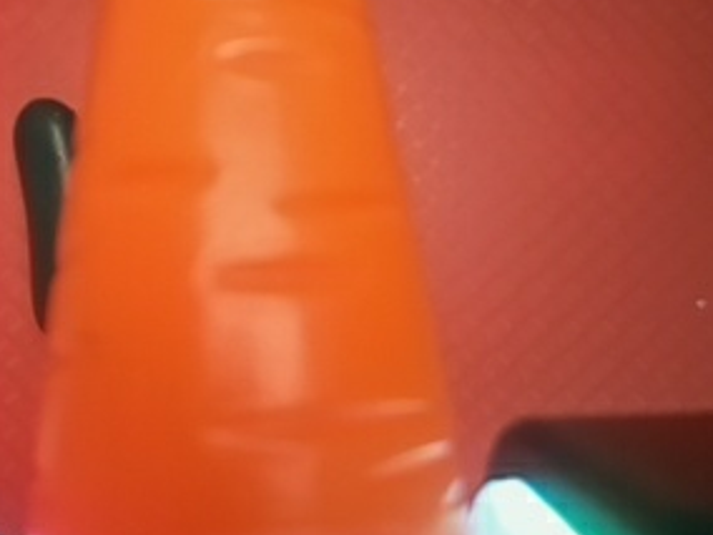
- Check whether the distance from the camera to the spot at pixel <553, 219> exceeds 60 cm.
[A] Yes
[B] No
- B
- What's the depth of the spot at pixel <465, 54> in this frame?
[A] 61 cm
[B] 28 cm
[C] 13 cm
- B
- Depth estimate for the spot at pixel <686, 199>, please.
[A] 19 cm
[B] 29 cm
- B
